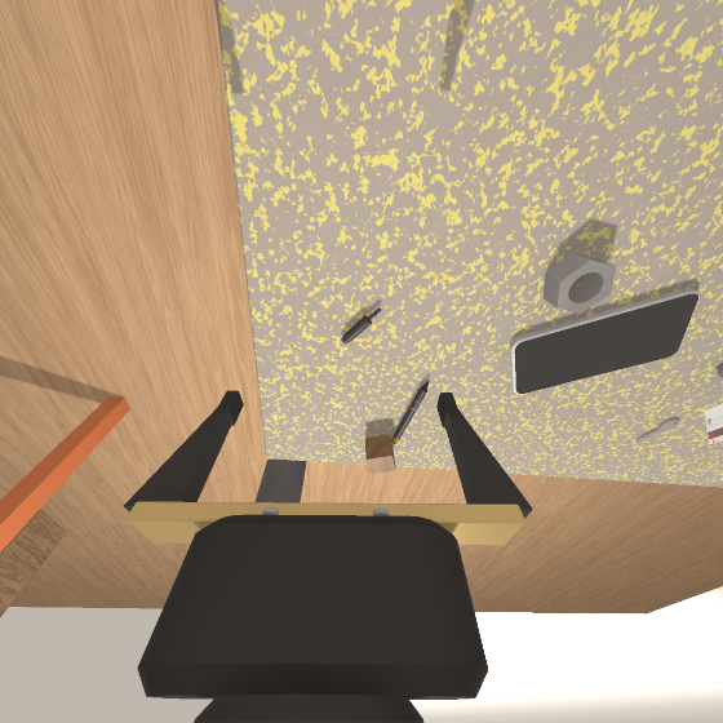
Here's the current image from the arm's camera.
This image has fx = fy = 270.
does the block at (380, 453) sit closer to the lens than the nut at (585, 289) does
no
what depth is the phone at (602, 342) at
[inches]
9.9 inches
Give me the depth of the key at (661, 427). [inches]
13.1 inches
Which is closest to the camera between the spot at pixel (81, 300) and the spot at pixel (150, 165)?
the spot at pixel (150, 165)
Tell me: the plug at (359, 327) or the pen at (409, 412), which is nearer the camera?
the plug
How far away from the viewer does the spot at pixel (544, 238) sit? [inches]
8.1 inches
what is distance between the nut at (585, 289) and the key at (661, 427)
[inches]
10.1 inches
